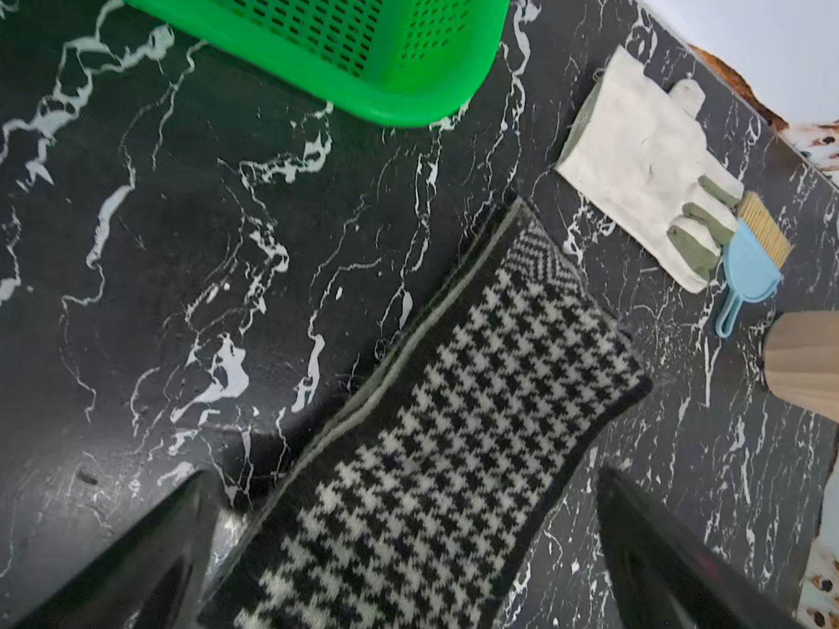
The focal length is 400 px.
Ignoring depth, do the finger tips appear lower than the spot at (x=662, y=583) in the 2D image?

No.

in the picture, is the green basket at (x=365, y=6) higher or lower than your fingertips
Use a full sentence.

The green basket at (x=365, y=6) is higher in the picture.

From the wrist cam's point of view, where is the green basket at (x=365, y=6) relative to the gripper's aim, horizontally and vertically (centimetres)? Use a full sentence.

Pointing the fingers straight at the green basket calls for a shift of 3.2 cm to the left and 11.5 cm up.

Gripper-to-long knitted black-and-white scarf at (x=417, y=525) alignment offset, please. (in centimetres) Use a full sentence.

The end effector points straight at the long knitted black-and-white scarf after shifting 0.4 cm to the right and 21.3 cm down.

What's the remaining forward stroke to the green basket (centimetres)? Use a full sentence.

The gripper's remaining advance to be level with the green basket is 26.4 cm.

